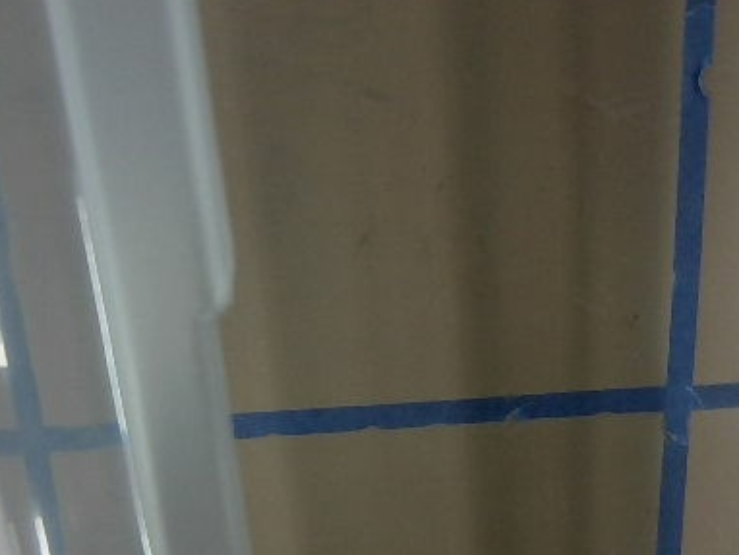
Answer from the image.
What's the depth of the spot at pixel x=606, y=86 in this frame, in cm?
approx. 30.4 cm
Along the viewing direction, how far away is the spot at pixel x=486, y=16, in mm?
approx. 297 mm
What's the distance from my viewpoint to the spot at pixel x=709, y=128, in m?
approx. 0.309 m
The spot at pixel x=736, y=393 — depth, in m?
approx. 0.333 m
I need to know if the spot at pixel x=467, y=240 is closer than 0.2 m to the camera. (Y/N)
N
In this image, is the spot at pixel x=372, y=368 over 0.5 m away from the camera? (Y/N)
N
